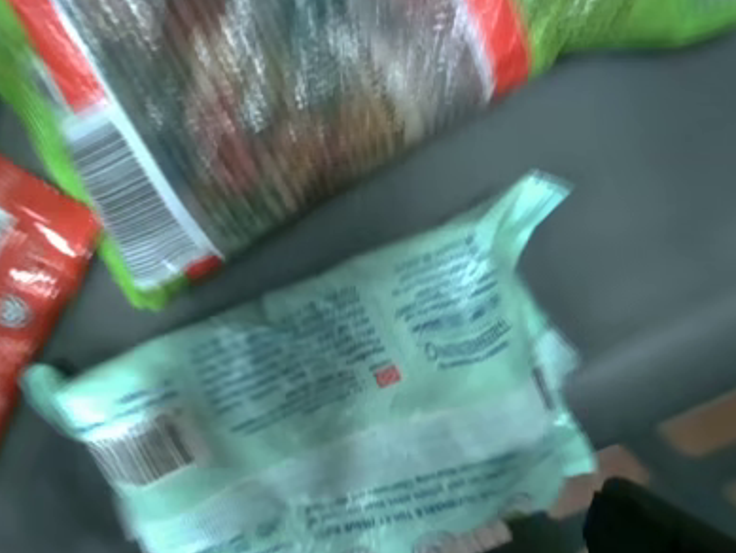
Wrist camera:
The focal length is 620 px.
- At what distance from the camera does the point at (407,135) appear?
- I'd estimate 0.135 meters.
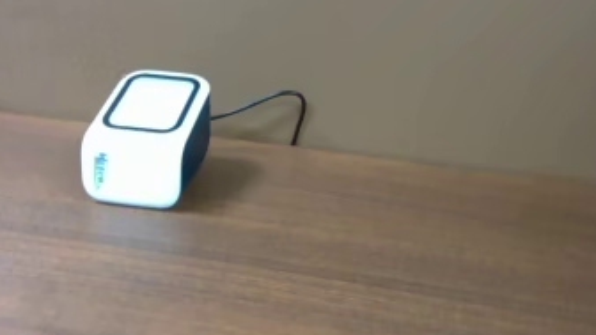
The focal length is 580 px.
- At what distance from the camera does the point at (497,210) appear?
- I'd estimate 0.529 meters.
